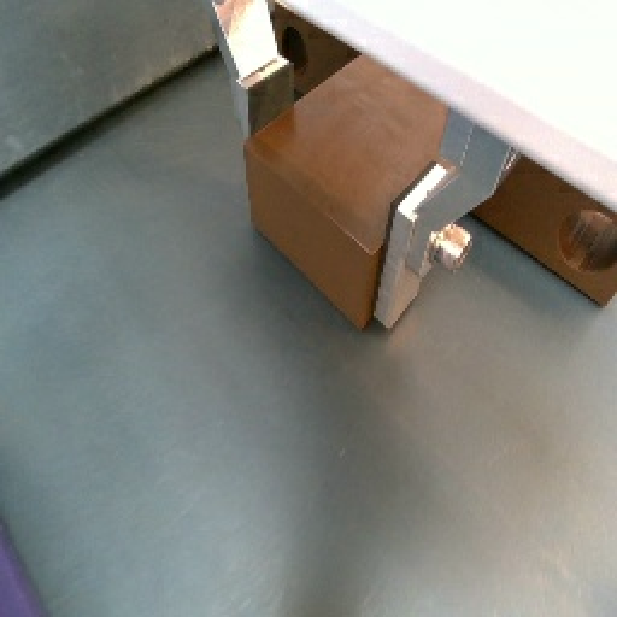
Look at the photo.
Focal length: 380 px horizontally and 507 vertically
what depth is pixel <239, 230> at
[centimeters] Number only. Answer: 16.2
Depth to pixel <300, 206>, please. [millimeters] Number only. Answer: 140
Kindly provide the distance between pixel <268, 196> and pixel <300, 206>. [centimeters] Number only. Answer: 1.9
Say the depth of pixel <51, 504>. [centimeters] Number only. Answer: 11.0
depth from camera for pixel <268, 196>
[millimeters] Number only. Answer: 153
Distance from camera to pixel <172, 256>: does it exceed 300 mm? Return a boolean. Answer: False
